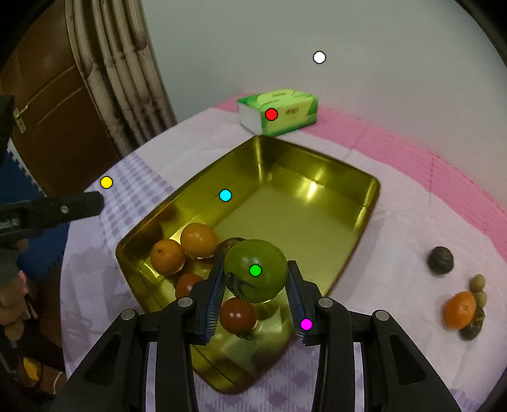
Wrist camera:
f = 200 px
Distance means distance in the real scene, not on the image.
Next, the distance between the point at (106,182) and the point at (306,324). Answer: roughly 17.7 inches
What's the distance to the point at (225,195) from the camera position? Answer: 9.9 inches.
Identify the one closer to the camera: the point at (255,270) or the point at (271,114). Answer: The point at (255,270), it seems.
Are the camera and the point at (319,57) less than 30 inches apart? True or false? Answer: true
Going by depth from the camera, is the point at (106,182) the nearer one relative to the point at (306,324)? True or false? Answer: false
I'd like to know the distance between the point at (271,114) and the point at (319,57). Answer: I'd say 8.9 inches.
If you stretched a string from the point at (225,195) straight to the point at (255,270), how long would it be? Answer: Around 6.6 inches.
